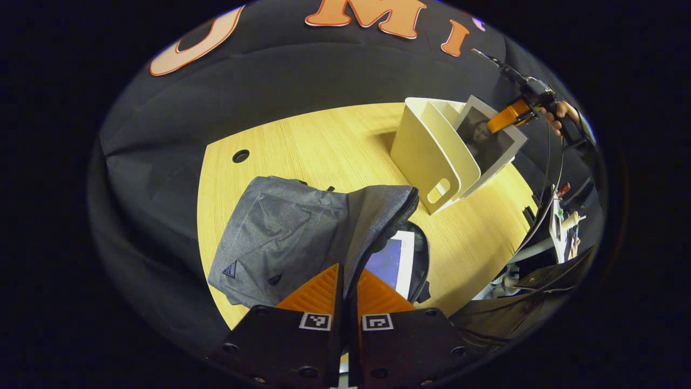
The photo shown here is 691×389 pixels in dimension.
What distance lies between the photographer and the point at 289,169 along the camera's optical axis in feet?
1.378

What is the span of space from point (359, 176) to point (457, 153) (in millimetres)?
249

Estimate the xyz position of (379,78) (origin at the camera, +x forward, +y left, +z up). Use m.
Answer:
(0.476, -0.128, 0.498)

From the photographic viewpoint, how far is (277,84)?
0.381m

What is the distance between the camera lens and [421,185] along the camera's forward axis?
377mm

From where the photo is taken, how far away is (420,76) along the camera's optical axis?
465mm

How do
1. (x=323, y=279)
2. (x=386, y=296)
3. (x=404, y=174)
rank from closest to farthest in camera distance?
(x=386, y=296) < (x=323, y=279) < (x=404, y=174)

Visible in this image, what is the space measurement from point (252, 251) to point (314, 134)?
409 mm

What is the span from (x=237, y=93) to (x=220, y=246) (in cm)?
47.3

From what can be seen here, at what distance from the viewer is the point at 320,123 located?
52.8cm

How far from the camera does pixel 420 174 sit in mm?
367

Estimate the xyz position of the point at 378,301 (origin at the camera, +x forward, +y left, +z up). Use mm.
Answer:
(84, -20, -70)

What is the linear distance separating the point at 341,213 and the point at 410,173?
0.214 metres

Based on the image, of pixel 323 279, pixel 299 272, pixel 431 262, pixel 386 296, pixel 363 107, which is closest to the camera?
pixel 386 296

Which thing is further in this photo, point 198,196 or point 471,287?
point 198,196

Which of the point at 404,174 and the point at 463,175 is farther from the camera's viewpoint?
the point at 404,174

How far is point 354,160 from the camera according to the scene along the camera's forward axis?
449 millimetres

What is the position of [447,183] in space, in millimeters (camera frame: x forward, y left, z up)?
(388, -264, 42)

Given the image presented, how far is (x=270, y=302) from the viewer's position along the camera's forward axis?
229 millimetres

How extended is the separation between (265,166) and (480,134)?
54.3 centimetres

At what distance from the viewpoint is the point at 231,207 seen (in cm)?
35.4

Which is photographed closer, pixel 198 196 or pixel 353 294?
pixel 353 294

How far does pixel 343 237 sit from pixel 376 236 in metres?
0.186
